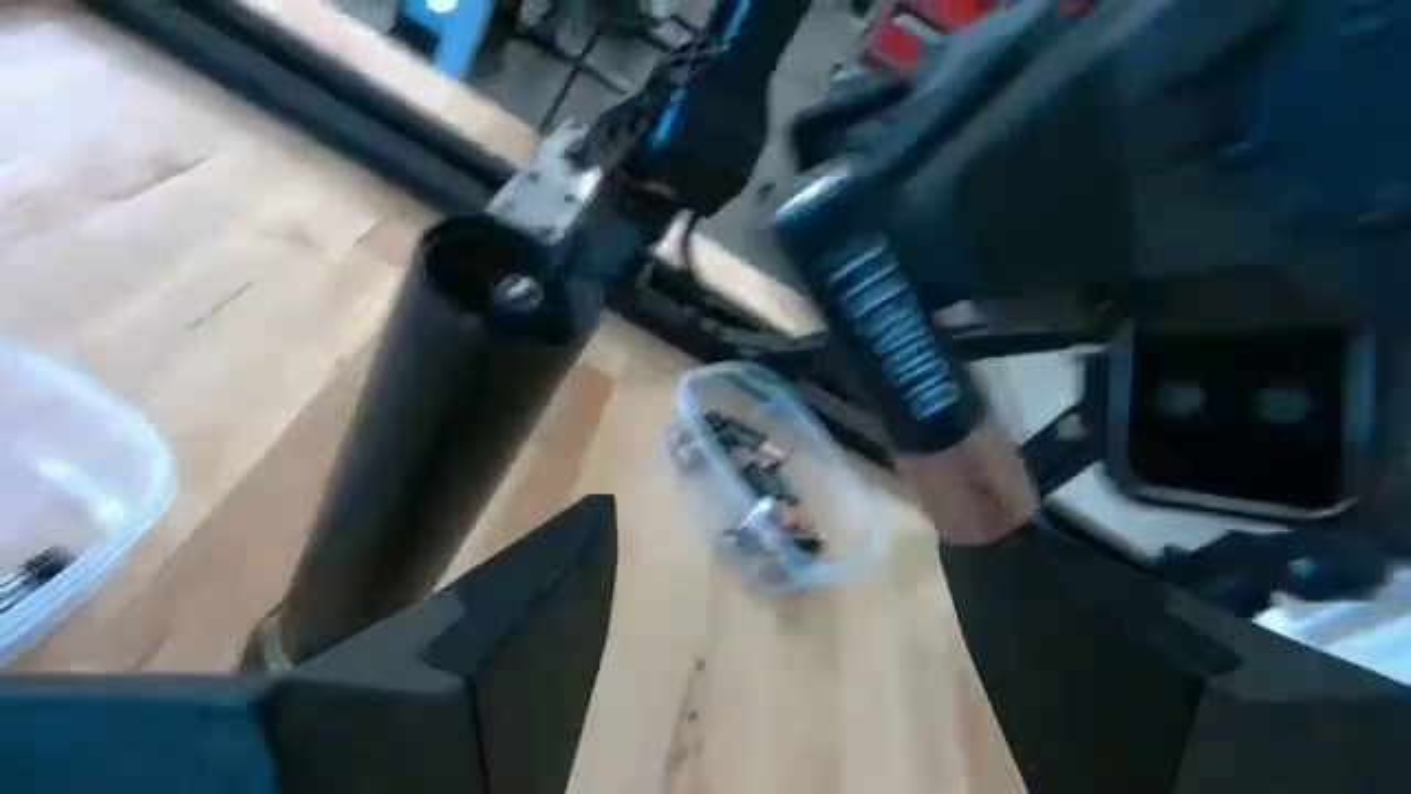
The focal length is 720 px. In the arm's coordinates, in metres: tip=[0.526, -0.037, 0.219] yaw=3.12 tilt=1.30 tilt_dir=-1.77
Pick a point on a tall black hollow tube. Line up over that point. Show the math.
Tall black hollow tube: at (472, 362)
Spot straight below the gripper: (776, 528)
Offset right in the picture ≈ -0.049 m
Offset up in the picture ≈ 0.038 m
Picture right, in the arm's axes = (cos(yaw), sin(yaw)) = (cos(3.12), sin(3.12)) = (-1.000, 0.022)
Picture up, in the arm's axes = (-sin(yaw), cos(yaw)) = (-0.022, -1.000)
Move = offset right × picture right + offset up × picture up = -0.049 × (-1.000, 0.022) + 0.038 × (-0.022, -1.000) = (0.048, -0.039) m
Target = tip + move = (0.526, -0.037) + (0.048, -0.039) = (0.574, -0.076) m
Length of the move = √(0.048² + (-0.039)²) = 0.062 m
Lined up to begin with (within 0.02 m)? 0.062 ≥ 0.02, so no
